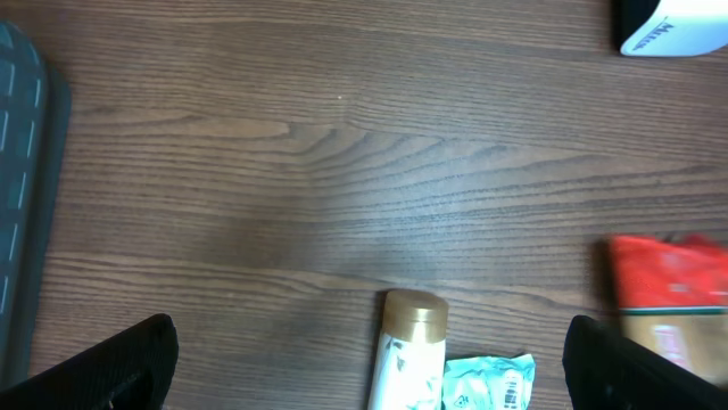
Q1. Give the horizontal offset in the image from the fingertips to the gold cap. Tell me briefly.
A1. Estimate: 3.6 cm to the right.

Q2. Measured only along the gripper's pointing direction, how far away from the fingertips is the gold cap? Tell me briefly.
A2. Looks like 13.1 cm.

